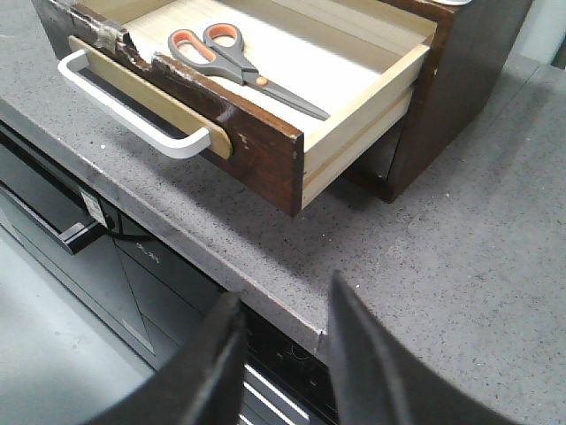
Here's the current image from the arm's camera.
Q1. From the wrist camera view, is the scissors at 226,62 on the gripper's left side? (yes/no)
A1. Yes.

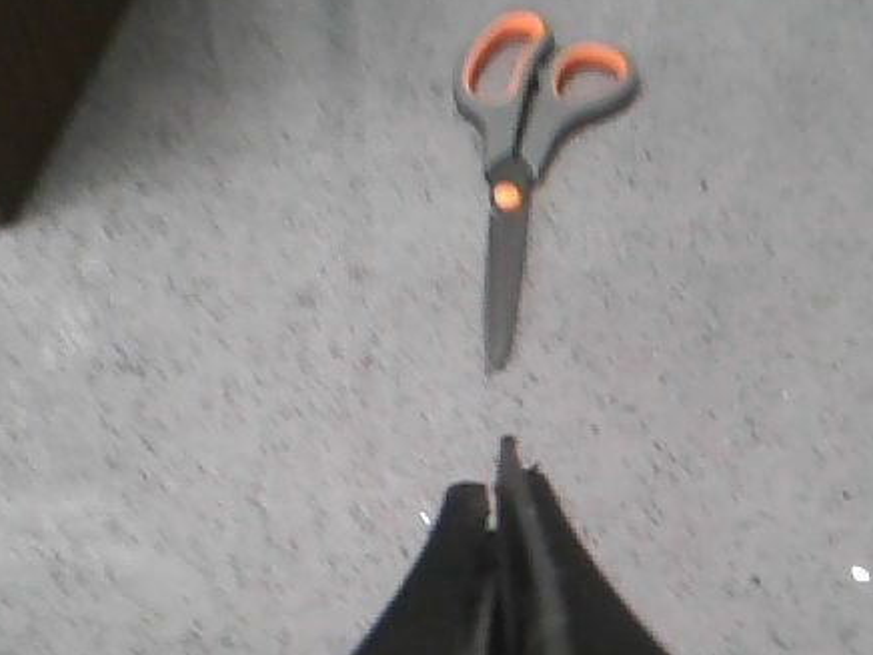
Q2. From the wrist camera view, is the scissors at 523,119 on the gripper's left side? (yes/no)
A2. No.

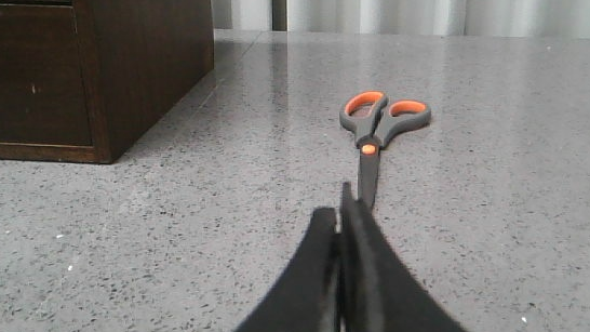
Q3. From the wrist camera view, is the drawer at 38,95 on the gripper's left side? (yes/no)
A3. Yes.

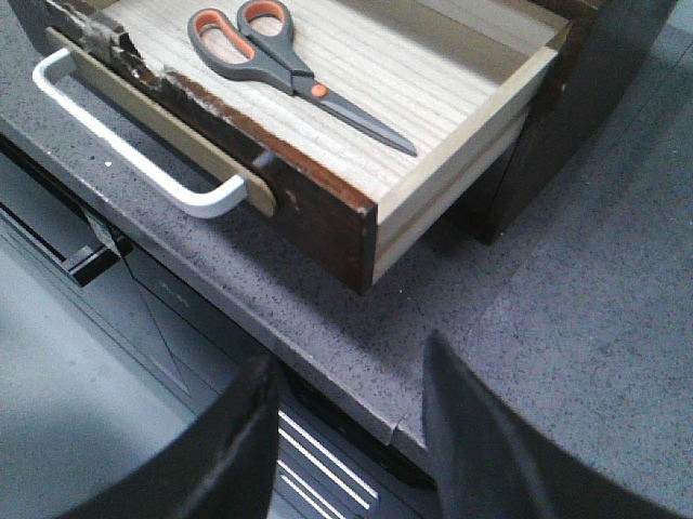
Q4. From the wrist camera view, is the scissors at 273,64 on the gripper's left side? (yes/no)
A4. Yes.

